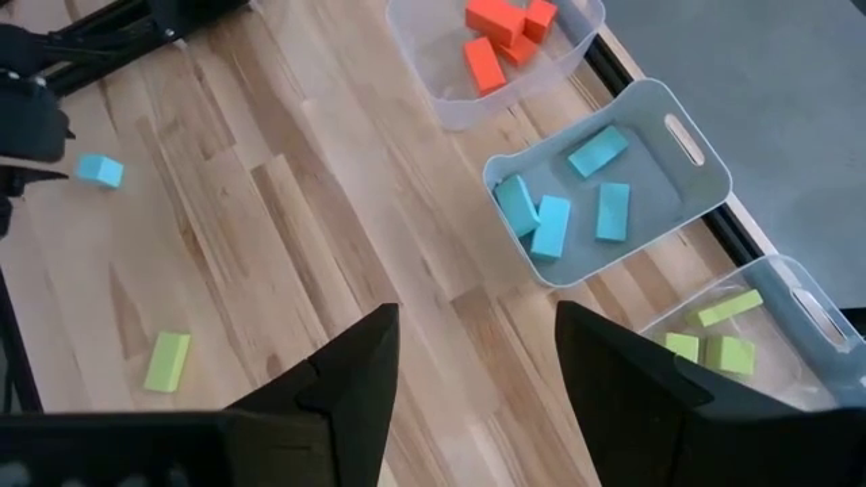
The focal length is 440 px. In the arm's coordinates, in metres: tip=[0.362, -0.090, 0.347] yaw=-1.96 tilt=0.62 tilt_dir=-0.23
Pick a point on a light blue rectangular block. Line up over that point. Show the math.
Light blue rectangular block: pixel (612, 227)
Spot straight below the gripper: (491, 348)
Gap right in the picture ~ 0.126 m
Gap up in the picture ~ 0.119 m
Picture right, in the arm's axes = (cos(yaw), sin(yaw)) = (cos(-1.96), sin(-1.96)) = (-0.379, -0.925)
Picture up, in the arm's axes = (-sin(yaw), cos(yaw)) = (0.925, -0.379)
Move = gap right * picture right + gap up * picture up = 0.126 * (-0.379, -0.925) + 0.119 * (0.925, -0.379) = (0.062, -0.162) m
Goal = tip + move = (0.362, -0.090) + (0.062, -0.162) = (0.424, -0.252) m
Distance to move = sqrt(0.062**2 + (-0.162)**2) = 0.173 m
Lined up already (within 0.02 m)? 0.173 >= 0.02, so no
